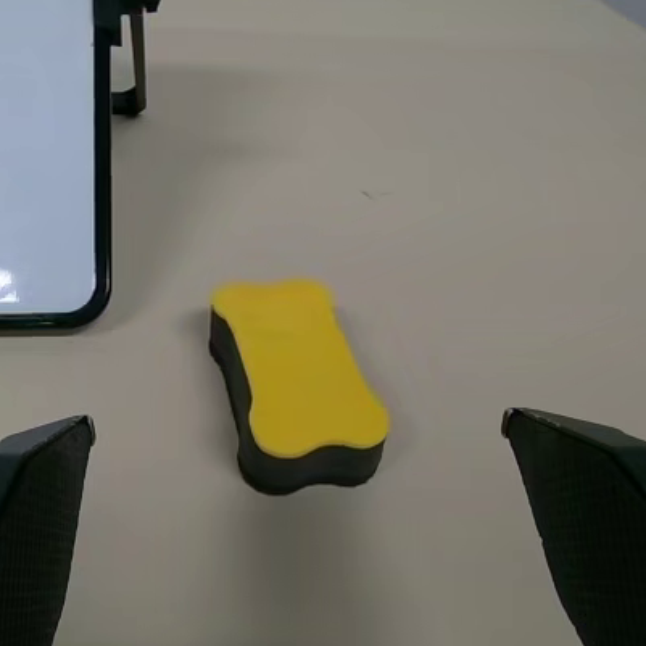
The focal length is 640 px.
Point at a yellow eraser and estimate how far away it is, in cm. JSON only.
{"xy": [311, 422], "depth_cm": 16.3}
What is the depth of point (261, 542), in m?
0.160
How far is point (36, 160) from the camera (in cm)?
20.3
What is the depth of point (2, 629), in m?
0.068
